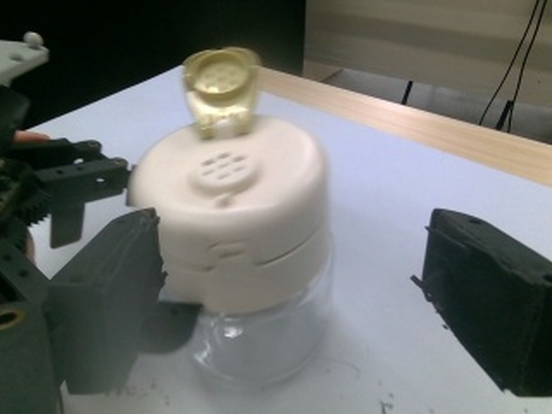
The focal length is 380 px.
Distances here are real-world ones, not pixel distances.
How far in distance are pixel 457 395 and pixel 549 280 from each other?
14.5cm

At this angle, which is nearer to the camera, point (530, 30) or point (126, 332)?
point (126, 332)

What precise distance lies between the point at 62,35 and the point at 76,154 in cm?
63.4

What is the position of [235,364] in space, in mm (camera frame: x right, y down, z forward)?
(-22, 85, 201)

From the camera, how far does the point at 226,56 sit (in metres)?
0.163

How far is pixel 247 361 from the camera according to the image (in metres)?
0.201

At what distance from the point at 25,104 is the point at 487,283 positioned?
0.549ft

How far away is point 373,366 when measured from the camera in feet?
0.643

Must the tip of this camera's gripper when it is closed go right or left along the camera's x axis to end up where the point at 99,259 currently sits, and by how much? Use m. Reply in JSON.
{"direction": "left", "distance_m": 0.037}

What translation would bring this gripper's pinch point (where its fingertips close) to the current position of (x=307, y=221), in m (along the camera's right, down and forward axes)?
(0.008, -0.001, 0.021)

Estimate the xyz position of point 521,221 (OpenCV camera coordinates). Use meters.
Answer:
(0.170, 0.010, 0.267)

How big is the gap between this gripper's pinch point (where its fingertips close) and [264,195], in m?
0.019

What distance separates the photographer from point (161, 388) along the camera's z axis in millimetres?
193

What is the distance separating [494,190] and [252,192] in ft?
0.792

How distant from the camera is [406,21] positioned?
133.5 centimetres

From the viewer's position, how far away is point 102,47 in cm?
75.0

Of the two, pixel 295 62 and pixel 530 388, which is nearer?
pixel 530 388

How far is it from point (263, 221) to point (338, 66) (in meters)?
1.622

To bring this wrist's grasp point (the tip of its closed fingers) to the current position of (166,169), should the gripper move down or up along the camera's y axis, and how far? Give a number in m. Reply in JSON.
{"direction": "up", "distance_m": 0.021}

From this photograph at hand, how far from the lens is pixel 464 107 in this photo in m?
1.731

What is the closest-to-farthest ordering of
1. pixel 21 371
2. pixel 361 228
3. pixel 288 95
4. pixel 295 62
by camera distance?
pixel 21 371
pixel 361 228
pixel 288 95
pixel 295 62

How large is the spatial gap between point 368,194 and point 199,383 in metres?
0.187

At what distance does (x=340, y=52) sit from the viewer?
5.126 feet

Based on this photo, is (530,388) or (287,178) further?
(287,178)

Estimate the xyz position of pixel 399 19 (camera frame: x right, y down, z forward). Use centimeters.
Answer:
(43.5, -66.4, 134.3)

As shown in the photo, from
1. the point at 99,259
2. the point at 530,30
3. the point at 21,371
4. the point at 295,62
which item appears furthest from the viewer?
the point at 295,62

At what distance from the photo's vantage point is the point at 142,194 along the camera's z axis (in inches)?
5.41
